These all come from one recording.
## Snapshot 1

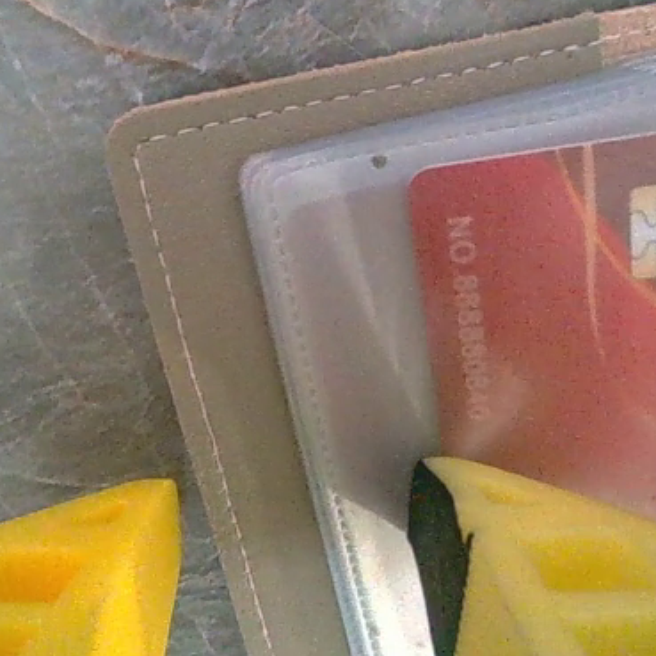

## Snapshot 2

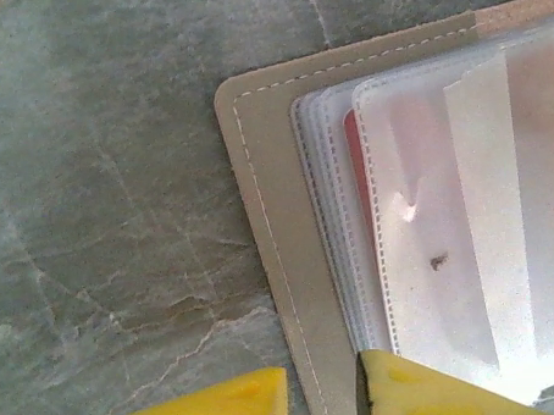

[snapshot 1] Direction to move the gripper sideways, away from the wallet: right.
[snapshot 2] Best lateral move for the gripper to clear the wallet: left.
